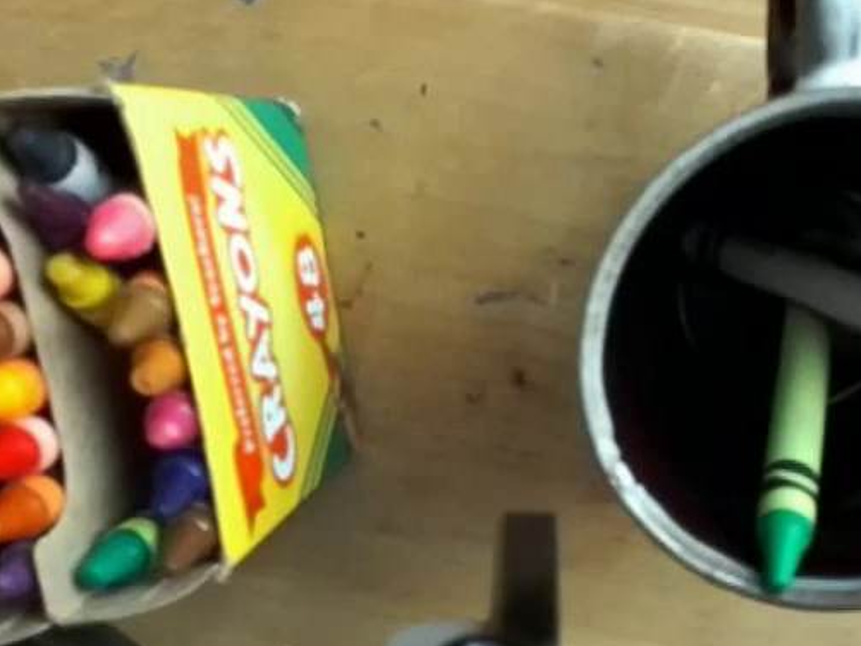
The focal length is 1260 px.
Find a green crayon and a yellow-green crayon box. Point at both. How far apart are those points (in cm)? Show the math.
Green crayon: at (775, 493), depth ≈ 18.9 cm
Yellow-green crayon box: at (219, 145), depth ≈ 21.2 cm
Offset across the image ≈ 10.6 cm
Depth offset = 21.2 − 18.9 = 2.3 cm
Straight-line distance = √(offset across the image² + depth offset²) = √(10.6² + 2.3²) = 10.8 cm
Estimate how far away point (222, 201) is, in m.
0.21
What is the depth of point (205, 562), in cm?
19.2
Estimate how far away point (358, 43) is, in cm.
25.6
